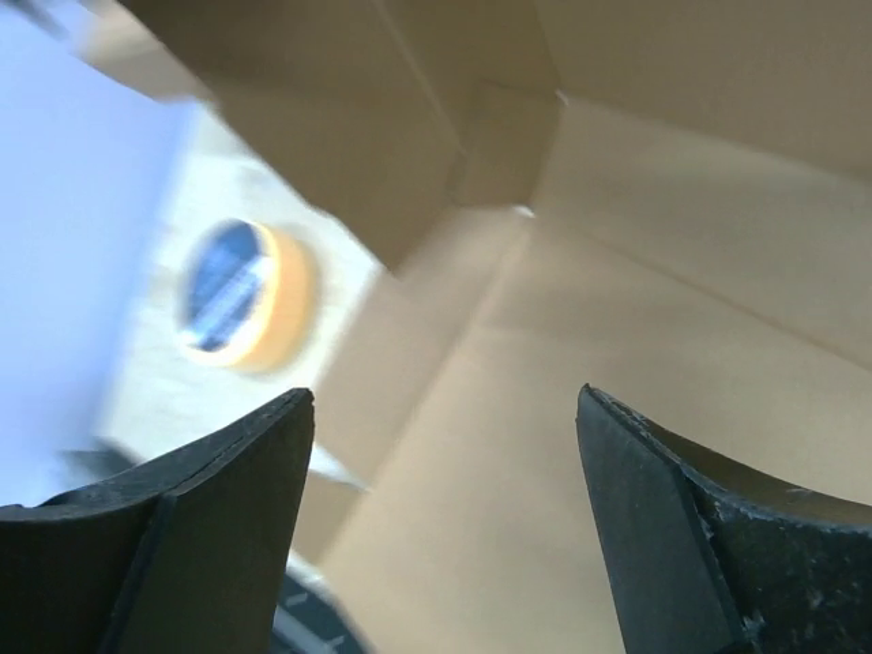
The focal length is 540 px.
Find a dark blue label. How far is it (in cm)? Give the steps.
Location: (232, 269)
Opposite edges: (199, 348), (249, 225)
Span in pixels = √((249 - 199)² + (348 - 225)²) = 133 px
Actual span ≈ 9.3 cm
Distance = focal length × actual span / span in pixels = 540 × 9.3 / 133 = 37.8 cm
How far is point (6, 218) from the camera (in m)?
0.45
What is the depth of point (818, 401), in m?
0.20
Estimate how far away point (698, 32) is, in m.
0.18
